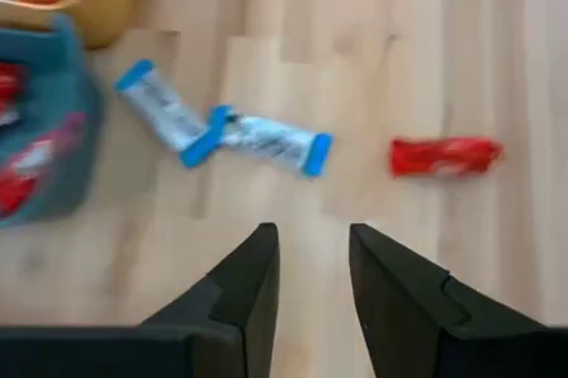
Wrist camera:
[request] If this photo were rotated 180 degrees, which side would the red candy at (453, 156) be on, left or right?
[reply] left
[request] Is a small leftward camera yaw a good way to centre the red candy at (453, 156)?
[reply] no
